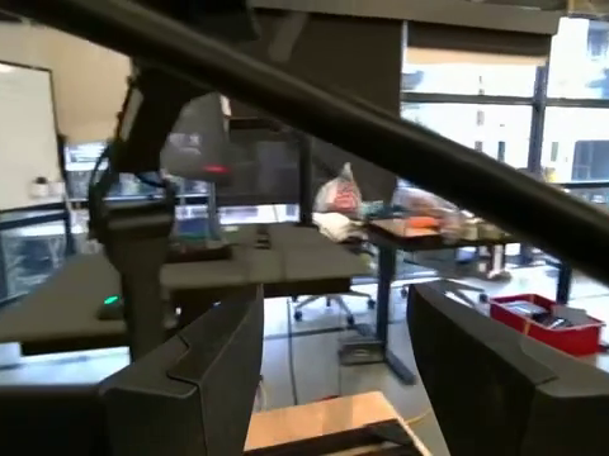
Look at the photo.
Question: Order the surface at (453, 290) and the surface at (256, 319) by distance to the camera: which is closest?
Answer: the surface at (256, 319)

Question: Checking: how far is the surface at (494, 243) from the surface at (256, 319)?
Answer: roughly 7.8 feet

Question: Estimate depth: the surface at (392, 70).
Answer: roughly 11.0 feet

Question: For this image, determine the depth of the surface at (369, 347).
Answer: roughly 8.3 feet

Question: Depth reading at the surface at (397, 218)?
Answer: roughly 8.1 feet

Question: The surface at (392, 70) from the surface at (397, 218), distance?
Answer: roughly 5.1 feet

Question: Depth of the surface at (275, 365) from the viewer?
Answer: roughly 7.9 feet

